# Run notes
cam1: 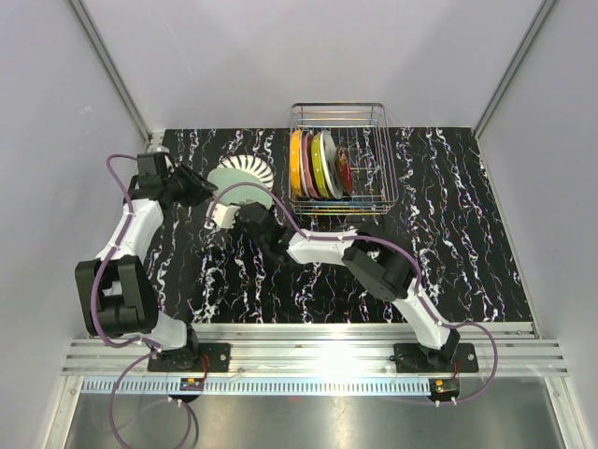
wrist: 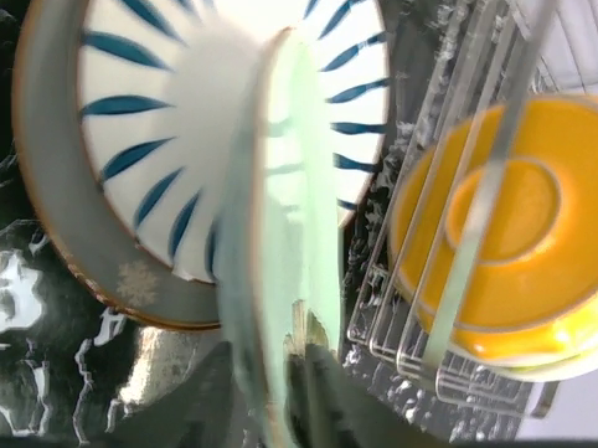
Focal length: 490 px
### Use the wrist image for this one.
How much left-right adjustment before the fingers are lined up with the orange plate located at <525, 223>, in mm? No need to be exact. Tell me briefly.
Just about 161 mm to the right.

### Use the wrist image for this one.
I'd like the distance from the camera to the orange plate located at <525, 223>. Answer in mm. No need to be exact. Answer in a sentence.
Its depth is about 313 mm.

